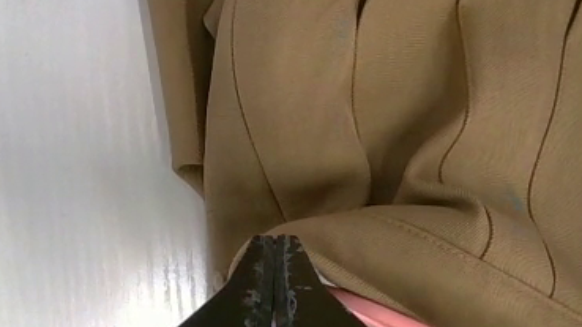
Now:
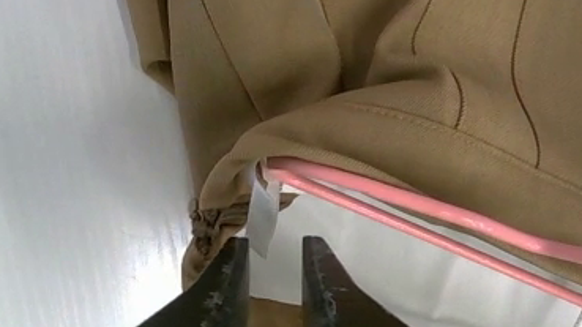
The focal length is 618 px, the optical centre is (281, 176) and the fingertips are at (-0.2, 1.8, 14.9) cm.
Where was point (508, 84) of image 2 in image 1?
[525, 212]
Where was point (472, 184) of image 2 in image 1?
[488, 312]
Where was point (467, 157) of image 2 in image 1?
[487, 285]
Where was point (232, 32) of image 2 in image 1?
[269, 148]
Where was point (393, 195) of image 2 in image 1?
out of view
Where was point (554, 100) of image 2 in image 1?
[568, 231]
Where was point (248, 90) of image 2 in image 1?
[277, 199]
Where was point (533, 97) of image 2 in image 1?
[549, 227]
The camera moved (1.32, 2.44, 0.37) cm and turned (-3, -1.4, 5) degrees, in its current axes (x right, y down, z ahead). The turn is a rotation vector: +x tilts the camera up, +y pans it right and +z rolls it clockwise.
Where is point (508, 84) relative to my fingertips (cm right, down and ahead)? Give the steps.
Match in image 1: (525, 212)
Lens distortion: small
Corrected for the turn = (525, 212) rotated by (3, 1.4, -5) degrees = (543, 158)
Parallax in y = 158 − 84 = 74 px
Pixels from centre = 158 − 176 = -18 px
Depth = (focal length × move down − pixels from centre × move ahead) ÷ parallax = (618 × 2.44 − (-18) × 0.37) ÷ 74 = (1507.92 − (-6.66)) ÷ 74 = 1514.58 ÷ 74 = 20.5 cm
Right of the camera = (x − centre x) × depth ÷ focal length = (508 − 281) × 20.5 ÷ 618 = 7.5 cm
Down from the camera = (y − centre y) × depth ÷ focal length = (84 − 176) × 20.5 ÷ 618 = -3.1 cm
Offset = (right, down, depth) − fingertips = (7.5, -3.1, 20.5) − (-0.2, 1.8, 14.9) = (7.7, -4.9, 5.6) cm
Between the fingers? no
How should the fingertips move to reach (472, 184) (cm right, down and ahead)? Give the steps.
Match in image 1: (488, 312)
Lens distortion: small
Corrected for the turn = (488, 312) rotated by (3, 1.4, -5) degrees = (513, 260)
Parallax in y = 260 − 184 = 76 px
Pixels from centre = 260 − 176 = 84 px
Depth = (focal length × move down − pixels from centre × move ahead) ÷ parallax = (618 × 2.44 − 84 × 0.37) ÷ 76 = (1507.92 − 31.08) ÷ 76 = 1476.84 ÷ 76 = 19.4 cm
Right of the camera = (x − centre x) × depth ÷ focal length = (472 − 281) × 19.4 ÷ 618 = 6.0 cm
Down from the camera = (y − centre y) × depth ÷ focal length = (184 − 176) × 19.4 ÷ 618 = 0.3 cm
Offset = (right, down, depth) − fingertips = (6.0, 0.3, 19.4) − (-0.2, 1.8, 14.9) = (6.2, -1.5, 4.5) cm
Between the fingers? no
